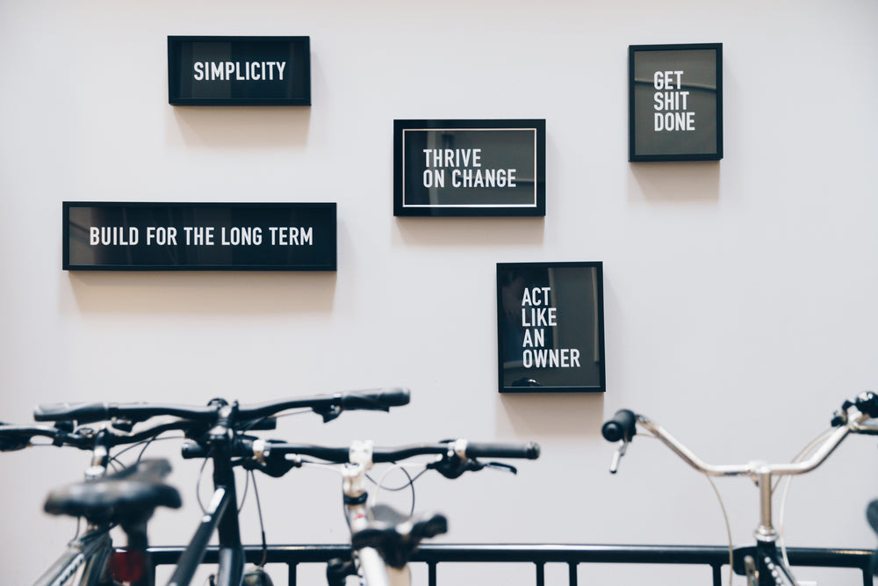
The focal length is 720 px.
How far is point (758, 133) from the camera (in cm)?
176.4
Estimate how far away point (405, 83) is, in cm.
177.8
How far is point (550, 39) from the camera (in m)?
1.77
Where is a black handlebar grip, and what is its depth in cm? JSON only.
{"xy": [73, 412], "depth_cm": 114.1}
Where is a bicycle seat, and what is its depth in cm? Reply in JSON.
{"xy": [117, 495], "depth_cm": 101.0}
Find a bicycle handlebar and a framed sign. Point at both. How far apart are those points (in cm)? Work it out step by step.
Bicycle handlebar: at (215, 407), depth ≈ 116.5 cm
Framed sign: at (197, 235), depth ≈ 175.2 cm
Offset in the image plane ≈ 39.5 cm
Depth offset = 175.2 − 116.5 = 58.7 cm
Distance = √(offset in the image plane² + depth offset²) = √(39.5² + 58.7²) = 70.8 cm
